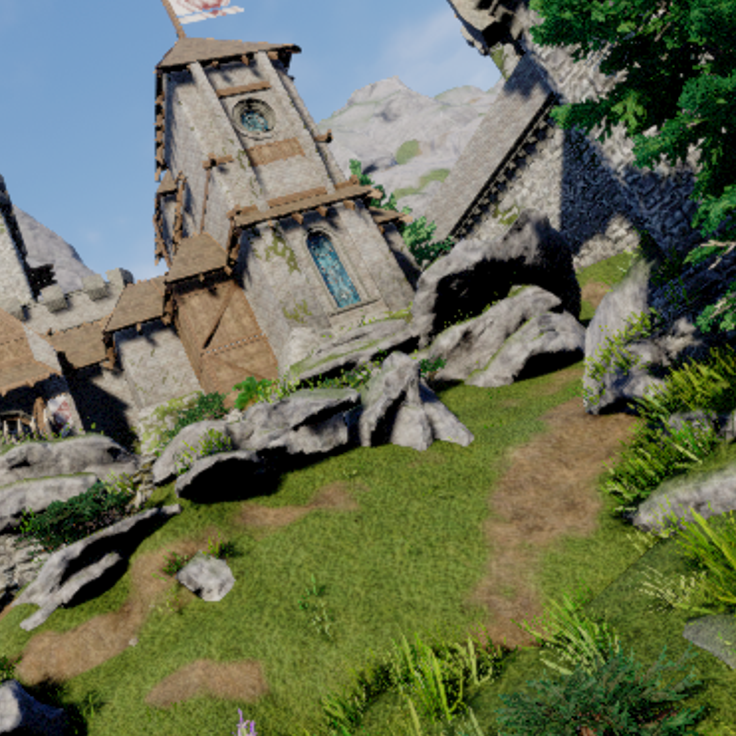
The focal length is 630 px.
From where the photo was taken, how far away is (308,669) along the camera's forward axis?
33.2 feet

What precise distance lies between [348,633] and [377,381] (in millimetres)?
7806

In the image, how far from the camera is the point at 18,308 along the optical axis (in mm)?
42565

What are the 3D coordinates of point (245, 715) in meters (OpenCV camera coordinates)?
(-1.90, 5.29, 9.36)

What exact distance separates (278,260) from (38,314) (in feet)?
84.9

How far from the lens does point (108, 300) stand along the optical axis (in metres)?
45.4

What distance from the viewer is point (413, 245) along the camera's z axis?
119 feet

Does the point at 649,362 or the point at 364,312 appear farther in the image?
the point at 364,312

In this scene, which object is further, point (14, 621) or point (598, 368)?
point (598, 368)

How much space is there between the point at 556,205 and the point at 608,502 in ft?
82.0

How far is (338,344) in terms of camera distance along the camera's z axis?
24403mm

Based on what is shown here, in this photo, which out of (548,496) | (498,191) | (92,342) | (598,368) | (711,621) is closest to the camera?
(711,621)

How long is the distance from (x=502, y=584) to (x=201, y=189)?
25.2m

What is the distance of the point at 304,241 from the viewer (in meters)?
27.8

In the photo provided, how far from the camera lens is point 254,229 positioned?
1072 inches

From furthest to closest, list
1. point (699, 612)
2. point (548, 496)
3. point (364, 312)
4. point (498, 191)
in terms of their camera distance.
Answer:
point (498, 191), point (364, 312), point (548, 496), point (699, 612)

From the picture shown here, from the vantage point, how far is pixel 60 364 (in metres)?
29.6

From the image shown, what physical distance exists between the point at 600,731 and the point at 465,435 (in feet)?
38.8

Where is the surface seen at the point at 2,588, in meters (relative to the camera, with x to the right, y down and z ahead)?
(-7.94, 4.78, 12.89)

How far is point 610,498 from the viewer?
12.4 metres

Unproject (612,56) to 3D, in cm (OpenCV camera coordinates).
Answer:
(384, -498, 1081)

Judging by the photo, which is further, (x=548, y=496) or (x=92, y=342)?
(x=92, y=342)

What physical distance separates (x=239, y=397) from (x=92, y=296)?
83.6 feet
